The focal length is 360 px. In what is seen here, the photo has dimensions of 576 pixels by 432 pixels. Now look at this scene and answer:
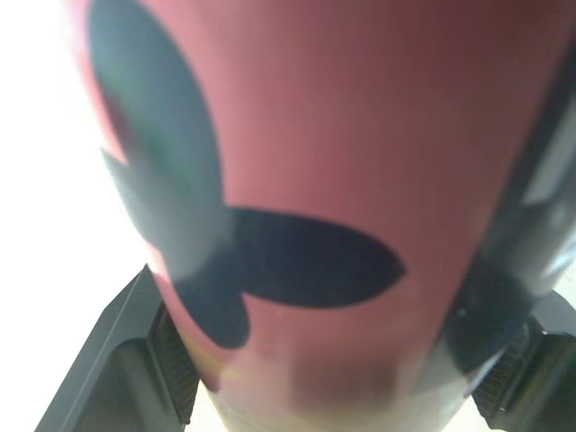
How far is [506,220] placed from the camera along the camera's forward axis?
0.06m

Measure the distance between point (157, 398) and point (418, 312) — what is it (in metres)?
0.05

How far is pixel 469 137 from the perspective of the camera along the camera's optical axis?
0.154 feet

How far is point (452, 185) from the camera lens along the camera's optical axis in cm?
5.1

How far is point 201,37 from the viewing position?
0.145 feet

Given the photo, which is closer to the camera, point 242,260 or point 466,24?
point 466,24

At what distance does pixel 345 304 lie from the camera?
6.3 centimetres

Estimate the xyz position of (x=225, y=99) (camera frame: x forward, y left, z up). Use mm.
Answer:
(48, 9, 15)

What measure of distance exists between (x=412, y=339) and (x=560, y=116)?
0.04 meters

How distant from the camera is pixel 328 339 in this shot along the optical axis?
0.07m

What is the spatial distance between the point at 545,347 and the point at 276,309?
49 mm

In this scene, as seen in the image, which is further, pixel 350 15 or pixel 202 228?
pixel 202 228

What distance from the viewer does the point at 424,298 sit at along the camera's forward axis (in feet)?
0.21

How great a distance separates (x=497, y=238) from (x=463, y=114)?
0.079 ft

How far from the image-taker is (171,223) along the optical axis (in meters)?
0.07

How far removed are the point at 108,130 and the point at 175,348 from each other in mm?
41

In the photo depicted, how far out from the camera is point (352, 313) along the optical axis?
65mm

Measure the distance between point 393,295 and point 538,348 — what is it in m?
0.03

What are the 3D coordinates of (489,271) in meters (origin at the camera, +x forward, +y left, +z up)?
(0.062, -0.035, -0.010)

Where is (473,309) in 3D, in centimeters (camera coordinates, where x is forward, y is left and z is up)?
(6.6, -3.5, -1.8)

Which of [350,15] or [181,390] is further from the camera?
[181,390]
